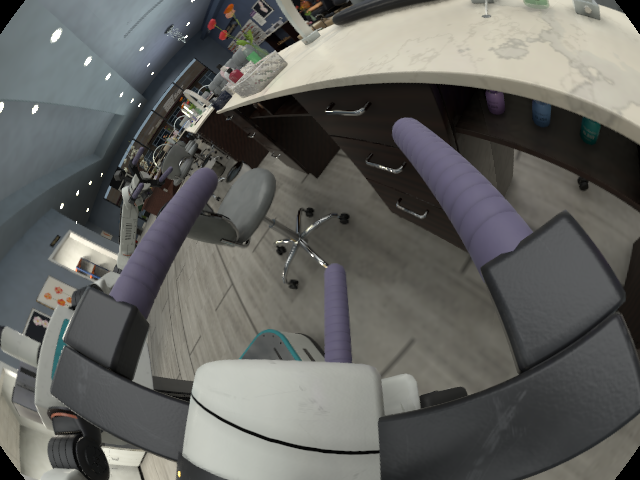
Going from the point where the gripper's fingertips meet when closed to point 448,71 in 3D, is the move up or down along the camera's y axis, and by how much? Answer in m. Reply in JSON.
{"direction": "up", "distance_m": 0.159}

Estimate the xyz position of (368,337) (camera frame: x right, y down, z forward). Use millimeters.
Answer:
(201, 404, 877)

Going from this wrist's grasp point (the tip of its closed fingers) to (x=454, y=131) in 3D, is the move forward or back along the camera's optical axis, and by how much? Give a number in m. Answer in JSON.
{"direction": "forward", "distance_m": 0.163}

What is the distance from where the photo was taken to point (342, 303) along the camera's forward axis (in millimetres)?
149

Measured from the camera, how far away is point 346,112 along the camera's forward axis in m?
0.383

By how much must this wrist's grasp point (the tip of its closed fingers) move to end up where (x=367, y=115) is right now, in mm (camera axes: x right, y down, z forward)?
(99, -223, 267)

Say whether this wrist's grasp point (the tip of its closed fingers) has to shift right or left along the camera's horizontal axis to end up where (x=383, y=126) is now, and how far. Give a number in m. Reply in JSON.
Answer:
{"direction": "right", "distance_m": 0.130}

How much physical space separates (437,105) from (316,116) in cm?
37.6

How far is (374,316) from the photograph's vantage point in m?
0.902

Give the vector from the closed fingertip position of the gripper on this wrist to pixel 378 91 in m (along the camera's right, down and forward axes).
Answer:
(0.100, -0.217, 0.174)

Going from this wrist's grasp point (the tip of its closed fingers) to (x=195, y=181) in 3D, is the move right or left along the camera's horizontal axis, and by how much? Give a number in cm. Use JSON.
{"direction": "left", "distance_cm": 6.1}

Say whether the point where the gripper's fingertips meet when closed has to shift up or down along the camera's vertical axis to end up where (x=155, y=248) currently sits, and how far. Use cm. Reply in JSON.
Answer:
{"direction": "down", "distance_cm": 2.9}

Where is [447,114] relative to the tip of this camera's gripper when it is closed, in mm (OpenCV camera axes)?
(199, -166, 138)

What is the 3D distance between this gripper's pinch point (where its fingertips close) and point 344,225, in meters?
1.078

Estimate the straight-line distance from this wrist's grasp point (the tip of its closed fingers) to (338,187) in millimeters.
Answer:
1257

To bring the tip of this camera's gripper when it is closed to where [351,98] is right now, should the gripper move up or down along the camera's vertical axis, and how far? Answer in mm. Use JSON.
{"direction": "up", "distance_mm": 246}

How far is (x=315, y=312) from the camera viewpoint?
109.2 cm

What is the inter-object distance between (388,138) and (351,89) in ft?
0.445

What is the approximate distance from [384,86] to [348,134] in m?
0.257

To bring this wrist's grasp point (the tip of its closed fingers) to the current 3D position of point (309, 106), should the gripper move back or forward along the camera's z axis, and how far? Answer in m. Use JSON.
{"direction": "forward", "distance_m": 0.382}
